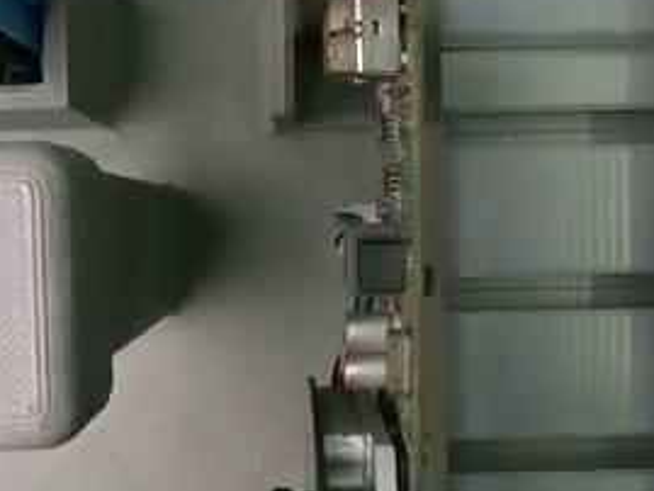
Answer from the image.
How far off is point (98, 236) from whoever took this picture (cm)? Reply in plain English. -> Its depth is about 9.9 cm.
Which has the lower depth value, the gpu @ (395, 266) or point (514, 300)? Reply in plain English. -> The gpu @ (395, 266) is nearer.
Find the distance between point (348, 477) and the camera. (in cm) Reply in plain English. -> It's 13.4 cm away.
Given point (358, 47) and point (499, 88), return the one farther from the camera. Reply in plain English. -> The farther one is point (499, 88).
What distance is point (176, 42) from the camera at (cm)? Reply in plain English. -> I'd say 22.4 cm.
